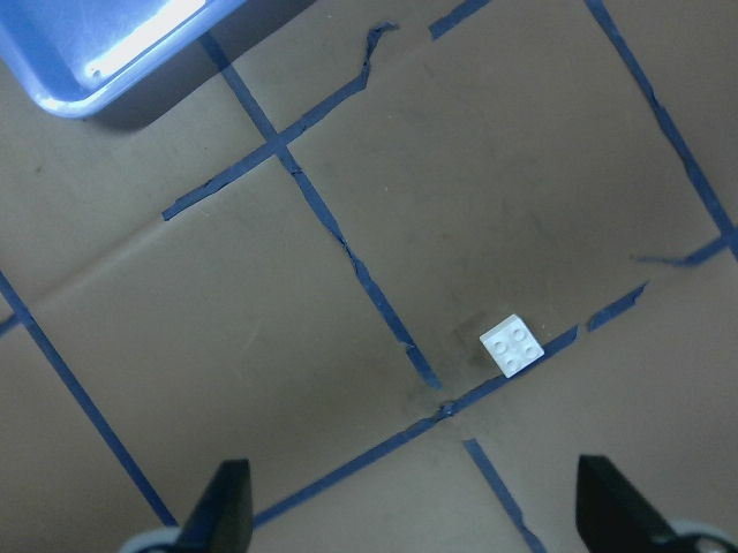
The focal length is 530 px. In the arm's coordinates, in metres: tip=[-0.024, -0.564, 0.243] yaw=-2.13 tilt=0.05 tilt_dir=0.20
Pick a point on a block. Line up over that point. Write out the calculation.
Block: at (513, 343)
Spot straight below the gripper: (400, 335)
Gap right in the picture ≈ 0.080 m
Gap up in the picture ≈ -0.003 m
Picture right, in the arm's axes = (cos(yaw), sin(yaw)) = (cos(-2.13), sin(-2.13)) = (-0.531, -0.848)
Picture up, in the arm's axes = (-sin(yaw), cos(yaw)) = (0.848, -0.531)
Move = gap right · picture right + gap up · picture up = 0.080 · (-0.531, -0.848) + (-0.003) · (0.848, -0.531) = (-0.045, -0.066) m
Goal = tip + move = (-0.024, -0.564) + (-0.045, -0.066) = (-0.069, -0.630) m
Distance to move = √((-0.045)² + (-0.066)²) = 0.080 m
Lined up already (within 0.02 m)? 0.080 ≥ 0.02, so no
